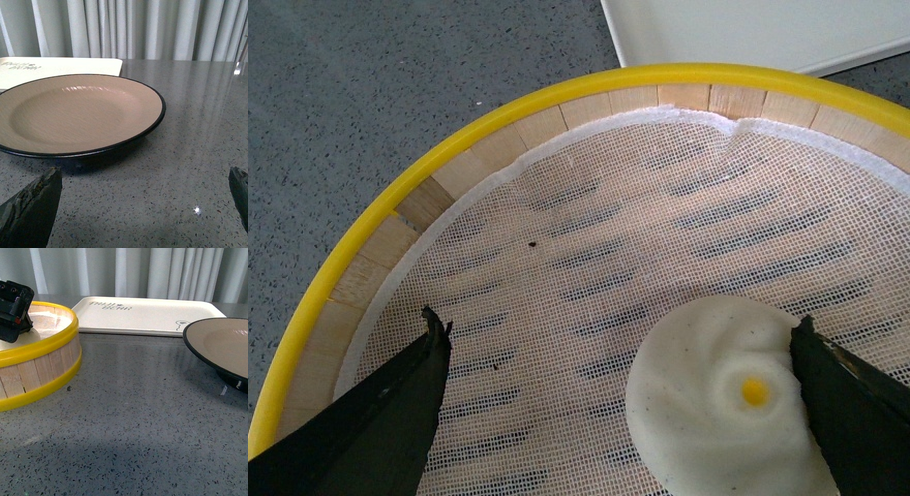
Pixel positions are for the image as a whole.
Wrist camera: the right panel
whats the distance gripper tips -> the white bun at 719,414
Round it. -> 3 cm
